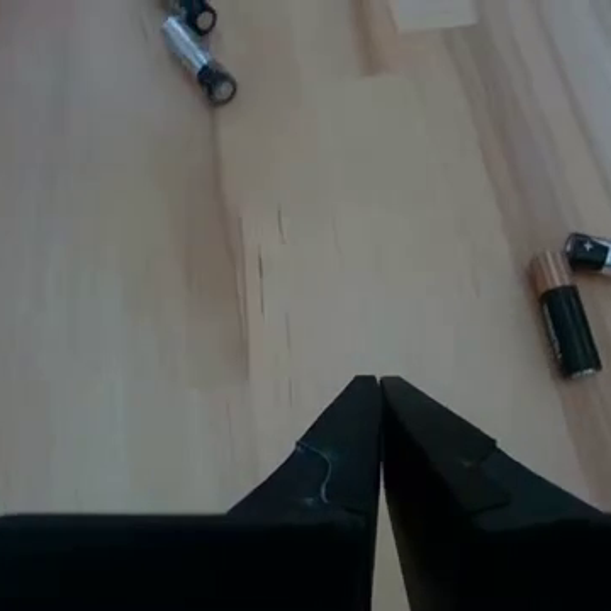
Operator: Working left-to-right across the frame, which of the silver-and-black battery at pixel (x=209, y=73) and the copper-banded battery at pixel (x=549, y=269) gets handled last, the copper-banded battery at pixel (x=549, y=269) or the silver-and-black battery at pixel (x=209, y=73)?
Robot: The copper-banded battery
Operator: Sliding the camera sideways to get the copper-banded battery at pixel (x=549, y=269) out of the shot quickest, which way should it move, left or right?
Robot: Left
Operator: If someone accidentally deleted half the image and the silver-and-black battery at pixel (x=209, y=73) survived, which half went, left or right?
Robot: Right
